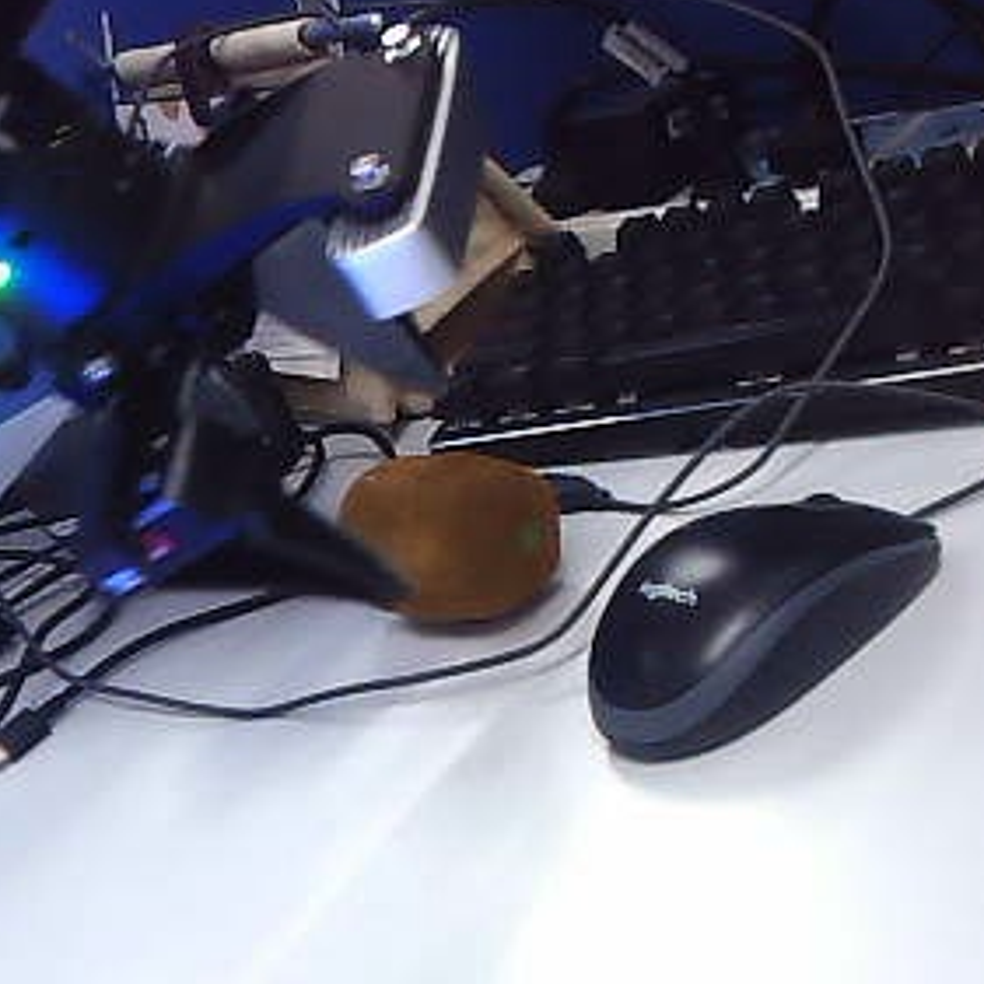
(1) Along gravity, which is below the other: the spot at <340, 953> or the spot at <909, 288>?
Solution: It's the spot at <340, 953>.
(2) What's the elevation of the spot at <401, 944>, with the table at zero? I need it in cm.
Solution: It's 0.0 cm up.
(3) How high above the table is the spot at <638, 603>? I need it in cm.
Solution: Its height is 3.2 cm.
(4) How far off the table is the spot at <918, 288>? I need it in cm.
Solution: It's 3.5 cm up.
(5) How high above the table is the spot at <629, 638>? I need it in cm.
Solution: It's 2.7 cm up.
